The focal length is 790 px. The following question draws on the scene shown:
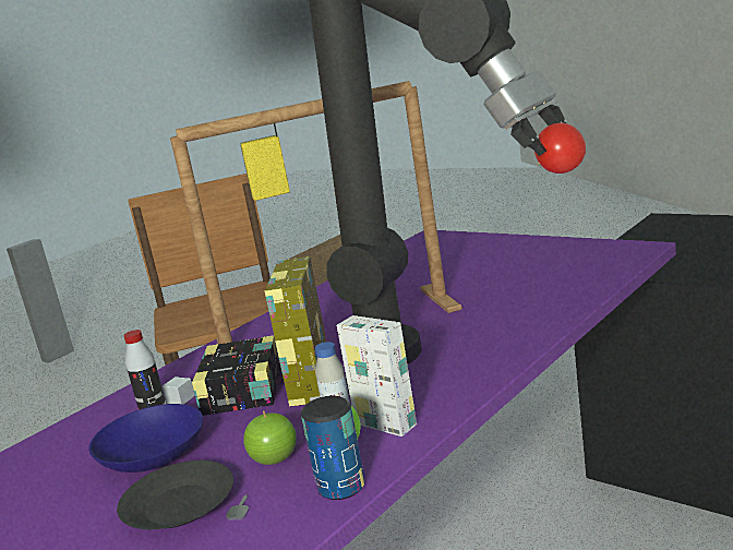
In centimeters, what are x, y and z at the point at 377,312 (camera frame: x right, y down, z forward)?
(2.0, 6.5, 137.5)

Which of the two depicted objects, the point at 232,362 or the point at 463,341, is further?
the point at 463,341

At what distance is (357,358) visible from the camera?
3.820ft

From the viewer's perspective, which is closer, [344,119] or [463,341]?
[344,119]

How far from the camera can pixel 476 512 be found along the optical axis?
212.8cm

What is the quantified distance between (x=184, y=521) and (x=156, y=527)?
1.59 inches

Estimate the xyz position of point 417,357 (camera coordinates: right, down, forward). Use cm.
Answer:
(8.9, 14.5, 140.8)

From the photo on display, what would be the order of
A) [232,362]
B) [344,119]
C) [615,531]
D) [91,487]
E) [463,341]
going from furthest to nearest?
[615,531] → [463,341] → [232,362] → [344,119] → [91,487]

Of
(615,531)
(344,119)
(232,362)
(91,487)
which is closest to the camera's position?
(91,487)

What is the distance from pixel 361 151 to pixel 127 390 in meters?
0.64

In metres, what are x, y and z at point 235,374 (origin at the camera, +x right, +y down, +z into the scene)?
(-0.218, 0.166, 1.309)

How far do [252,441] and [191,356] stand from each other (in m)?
0.52

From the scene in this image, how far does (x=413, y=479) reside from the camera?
3.574ft

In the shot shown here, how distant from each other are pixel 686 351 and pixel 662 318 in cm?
9.4

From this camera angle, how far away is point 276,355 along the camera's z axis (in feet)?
4.73

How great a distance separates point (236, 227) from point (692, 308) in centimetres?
151.2

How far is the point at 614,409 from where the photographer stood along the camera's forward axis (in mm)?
2061

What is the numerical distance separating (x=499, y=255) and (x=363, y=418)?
78.7 centimetres

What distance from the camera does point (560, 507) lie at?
209.4cm

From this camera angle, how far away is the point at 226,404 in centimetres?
132.3

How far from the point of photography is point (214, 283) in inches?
59.33

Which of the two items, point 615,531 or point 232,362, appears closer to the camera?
point 232,362

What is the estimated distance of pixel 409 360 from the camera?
1.39 metres
